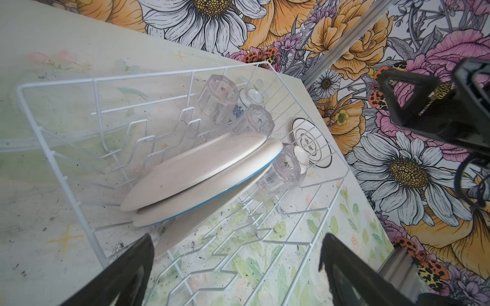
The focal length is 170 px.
Question: Which way is the plain white plate at [172, 206], left or right of the gripper jaws?
Options: right | left
Answer: left

Question: What forward advance puts the fingertips level with the plain white plate at [172, 206]?
Options: 3.1 centimetres | 4.7 centimetres
Answer: 4.7 centimetres

